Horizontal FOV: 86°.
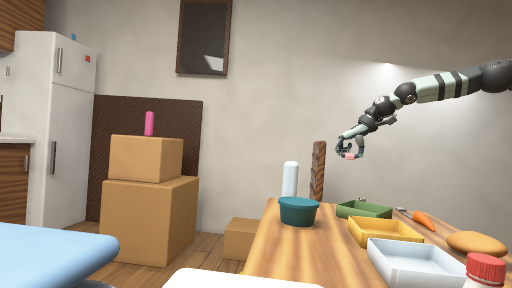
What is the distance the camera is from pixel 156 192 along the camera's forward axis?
202.0 cm

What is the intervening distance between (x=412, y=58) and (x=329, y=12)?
915 mm

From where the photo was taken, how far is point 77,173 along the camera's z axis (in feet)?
9.091

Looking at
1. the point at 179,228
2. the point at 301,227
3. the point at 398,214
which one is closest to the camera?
the point at 301,227

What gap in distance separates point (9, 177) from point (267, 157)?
7.205 feet

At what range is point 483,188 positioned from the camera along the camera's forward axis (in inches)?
101.55

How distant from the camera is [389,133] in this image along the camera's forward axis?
8.770 ft

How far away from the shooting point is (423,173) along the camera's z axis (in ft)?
8.656

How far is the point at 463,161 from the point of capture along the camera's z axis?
259.9cm

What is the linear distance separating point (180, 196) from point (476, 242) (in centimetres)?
196.3

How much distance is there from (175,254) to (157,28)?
2268 mm

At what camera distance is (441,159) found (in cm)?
262.0

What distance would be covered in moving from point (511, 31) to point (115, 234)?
384.2 cm

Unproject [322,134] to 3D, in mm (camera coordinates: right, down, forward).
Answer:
(660, -94, 2744)

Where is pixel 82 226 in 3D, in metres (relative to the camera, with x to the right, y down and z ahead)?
(-1.737, 0.826, 2.769)

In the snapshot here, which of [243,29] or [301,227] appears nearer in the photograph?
[301,227]

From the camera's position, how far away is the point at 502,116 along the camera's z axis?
2.561m

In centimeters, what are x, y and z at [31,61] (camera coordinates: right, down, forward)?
(-195.7, -71.9, 241.1)

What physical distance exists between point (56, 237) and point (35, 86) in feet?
7.085

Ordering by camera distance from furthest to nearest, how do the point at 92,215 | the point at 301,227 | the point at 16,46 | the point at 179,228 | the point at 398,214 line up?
the point at 92,215
the point at 16,46
the point at 179,228
the point at 398,214
the point at 301,227

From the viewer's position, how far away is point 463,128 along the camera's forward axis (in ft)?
8.526

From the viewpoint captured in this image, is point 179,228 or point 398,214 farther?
point 179,228
